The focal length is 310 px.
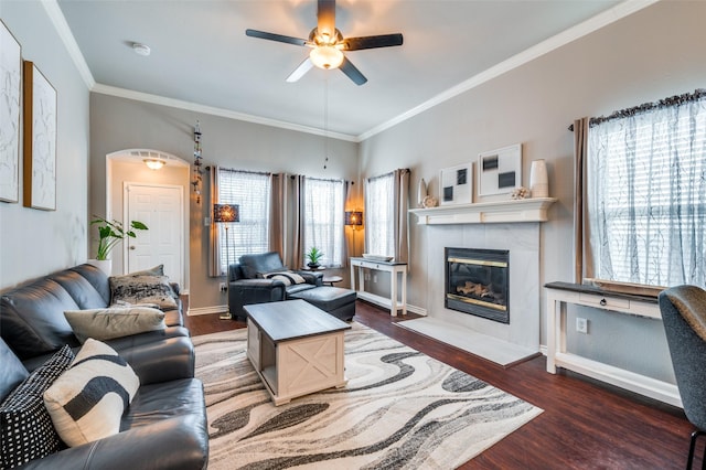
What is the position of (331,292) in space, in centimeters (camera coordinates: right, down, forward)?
(-29, 79, 417)

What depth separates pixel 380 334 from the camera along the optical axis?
3.71 metres

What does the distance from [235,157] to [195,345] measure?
293cm

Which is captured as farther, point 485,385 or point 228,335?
point 228,335

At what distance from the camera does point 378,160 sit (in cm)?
559

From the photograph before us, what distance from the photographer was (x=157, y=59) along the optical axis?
3.37m

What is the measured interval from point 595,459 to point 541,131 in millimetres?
2800

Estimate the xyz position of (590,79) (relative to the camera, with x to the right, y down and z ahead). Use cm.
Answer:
(215, -140, 278)

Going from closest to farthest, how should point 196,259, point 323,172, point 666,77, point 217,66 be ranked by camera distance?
point 666,77
point 217,66
point 196,259
point 323,172

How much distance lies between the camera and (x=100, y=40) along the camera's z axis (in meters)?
3.03

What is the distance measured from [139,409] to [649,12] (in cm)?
431

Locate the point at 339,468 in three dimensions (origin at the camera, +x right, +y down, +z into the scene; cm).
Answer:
(-7, 123, 162)

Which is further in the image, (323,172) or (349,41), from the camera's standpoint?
(323,172)

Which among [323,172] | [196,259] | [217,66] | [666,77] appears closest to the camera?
[666,77]

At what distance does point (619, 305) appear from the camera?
90.4 inches

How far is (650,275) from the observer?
94.3 inches

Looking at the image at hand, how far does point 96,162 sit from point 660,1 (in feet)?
19.7

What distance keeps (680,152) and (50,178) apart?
4.78 m

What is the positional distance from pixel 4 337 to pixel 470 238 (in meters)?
4.00

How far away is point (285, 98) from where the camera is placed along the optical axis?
4.36 metres

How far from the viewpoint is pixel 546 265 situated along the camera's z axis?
3119mm

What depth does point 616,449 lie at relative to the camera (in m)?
1.78

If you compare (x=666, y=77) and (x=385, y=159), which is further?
(x=385, y=159)
